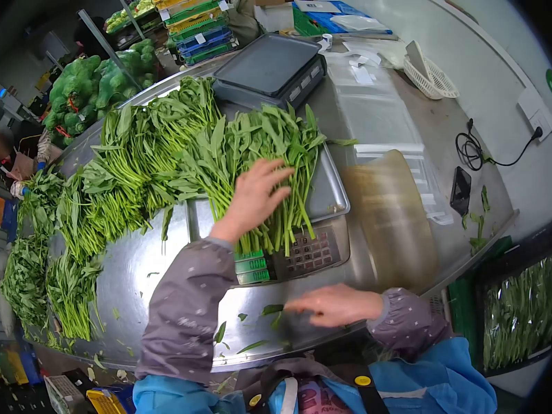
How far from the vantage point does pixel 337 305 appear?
11.17 inches

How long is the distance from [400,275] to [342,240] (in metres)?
0.199

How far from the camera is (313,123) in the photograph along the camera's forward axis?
1.563 ft

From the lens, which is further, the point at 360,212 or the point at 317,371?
the point at 360,212

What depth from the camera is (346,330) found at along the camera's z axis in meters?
0.440

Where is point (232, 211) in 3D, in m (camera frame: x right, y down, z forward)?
(-0.064, 0.006, 0.313)

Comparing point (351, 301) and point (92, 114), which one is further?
point (92, 114)

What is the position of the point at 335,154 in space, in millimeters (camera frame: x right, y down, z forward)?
(178, -154, 598)

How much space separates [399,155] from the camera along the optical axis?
48.2cm

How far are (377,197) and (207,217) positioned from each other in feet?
1.409

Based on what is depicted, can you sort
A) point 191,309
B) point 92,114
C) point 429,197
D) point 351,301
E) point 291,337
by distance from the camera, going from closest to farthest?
point 191,309 < point 351,301 < point 291,337 < point 429,197 < point 92,114

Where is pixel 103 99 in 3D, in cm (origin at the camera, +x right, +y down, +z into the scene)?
(-137.0, -89.6, 111.1)

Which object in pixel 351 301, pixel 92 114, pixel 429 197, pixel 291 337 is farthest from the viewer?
pixel 92 114

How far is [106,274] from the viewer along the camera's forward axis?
522 mm

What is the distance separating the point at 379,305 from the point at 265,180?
10.32 inches

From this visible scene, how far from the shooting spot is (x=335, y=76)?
67.5 centimetres

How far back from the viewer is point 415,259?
43.5 cm

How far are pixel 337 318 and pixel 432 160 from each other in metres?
0.615

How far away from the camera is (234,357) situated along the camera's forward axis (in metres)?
0.432

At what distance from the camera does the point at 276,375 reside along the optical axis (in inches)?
9.60

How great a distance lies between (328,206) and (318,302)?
7.73 inches

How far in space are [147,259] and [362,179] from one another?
661mm

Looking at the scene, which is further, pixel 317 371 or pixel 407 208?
pixel 407 208
